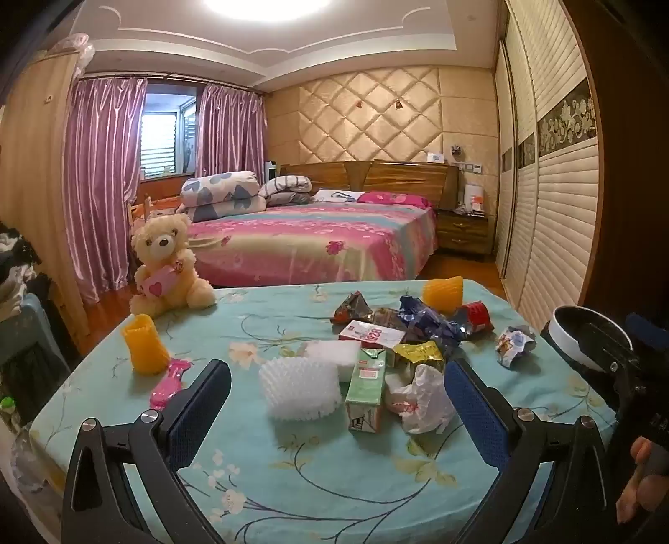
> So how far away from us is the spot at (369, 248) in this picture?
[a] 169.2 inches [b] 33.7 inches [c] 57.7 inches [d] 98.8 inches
b
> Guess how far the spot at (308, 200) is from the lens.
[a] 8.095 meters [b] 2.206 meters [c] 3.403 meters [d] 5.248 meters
b
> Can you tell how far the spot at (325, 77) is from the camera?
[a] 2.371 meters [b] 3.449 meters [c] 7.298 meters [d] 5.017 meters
a
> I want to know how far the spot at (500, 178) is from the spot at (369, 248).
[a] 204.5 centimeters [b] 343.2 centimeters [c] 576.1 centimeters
a
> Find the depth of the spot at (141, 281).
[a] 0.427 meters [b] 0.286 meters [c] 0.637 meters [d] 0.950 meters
a
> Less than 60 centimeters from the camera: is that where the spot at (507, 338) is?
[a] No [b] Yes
b
